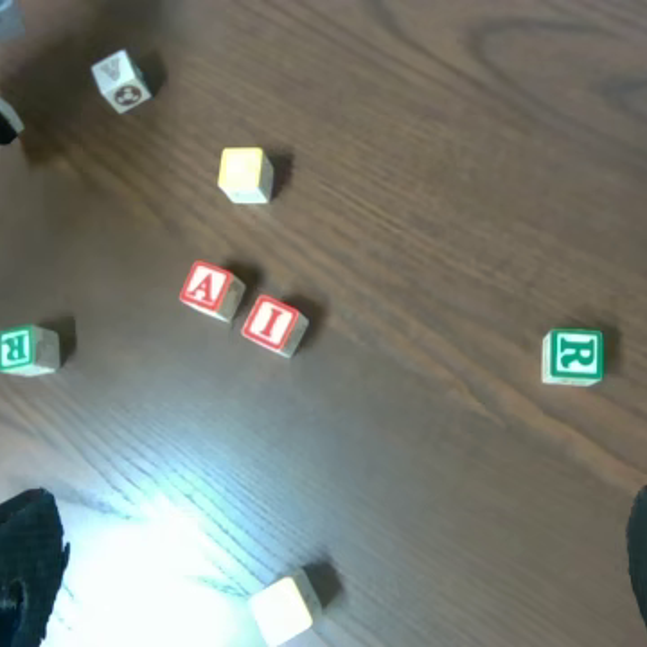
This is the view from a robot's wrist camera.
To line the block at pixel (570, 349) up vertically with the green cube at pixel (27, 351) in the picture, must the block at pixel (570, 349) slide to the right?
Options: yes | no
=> no
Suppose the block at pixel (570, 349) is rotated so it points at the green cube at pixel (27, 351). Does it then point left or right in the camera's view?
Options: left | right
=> left
